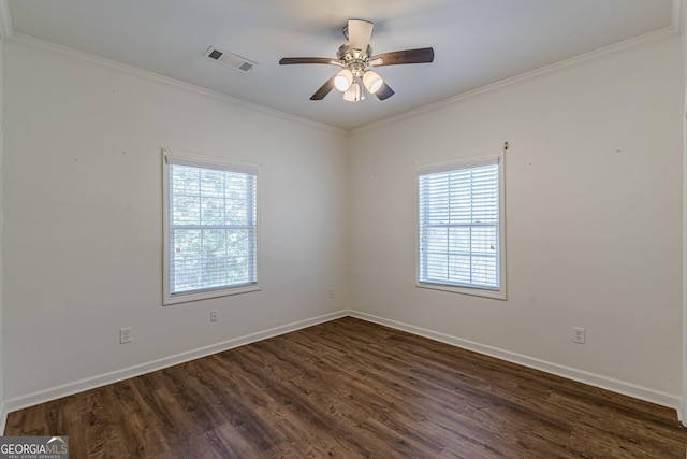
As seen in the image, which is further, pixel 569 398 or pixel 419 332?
pixel 419 332

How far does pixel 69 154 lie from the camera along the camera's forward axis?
8.77 feet

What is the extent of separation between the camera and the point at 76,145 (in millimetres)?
2705

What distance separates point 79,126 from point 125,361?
2.08 m

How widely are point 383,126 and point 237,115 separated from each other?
191 centimetres

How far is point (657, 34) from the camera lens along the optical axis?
8.07 feet

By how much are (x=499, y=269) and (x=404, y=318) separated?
4.65ft

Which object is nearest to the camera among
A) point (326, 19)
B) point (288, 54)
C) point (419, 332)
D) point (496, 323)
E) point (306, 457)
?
point (306, 457)

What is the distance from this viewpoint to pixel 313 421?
7.48 ft

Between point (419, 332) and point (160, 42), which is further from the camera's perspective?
point (419, 332)

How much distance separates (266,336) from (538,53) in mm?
3998

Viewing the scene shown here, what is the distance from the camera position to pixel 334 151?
4.80m

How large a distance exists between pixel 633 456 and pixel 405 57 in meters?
2.82

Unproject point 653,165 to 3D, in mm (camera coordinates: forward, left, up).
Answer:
(2506, -2386, 496)

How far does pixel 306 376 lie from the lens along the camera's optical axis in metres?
2.96

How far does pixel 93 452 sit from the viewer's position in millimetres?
1961

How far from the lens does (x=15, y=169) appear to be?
245 cm

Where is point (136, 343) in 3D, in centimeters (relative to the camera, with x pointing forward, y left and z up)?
(301, 191, -105)

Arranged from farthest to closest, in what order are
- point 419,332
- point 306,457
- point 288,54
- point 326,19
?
point 419,332, point 288,54, point 326,19, point 306,457

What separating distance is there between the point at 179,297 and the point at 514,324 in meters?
3.37

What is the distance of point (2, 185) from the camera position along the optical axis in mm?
2373

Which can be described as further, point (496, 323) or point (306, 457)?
point (496, 323)

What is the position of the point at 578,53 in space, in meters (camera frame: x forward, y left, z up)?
(2.75, -1.98, 1.49)
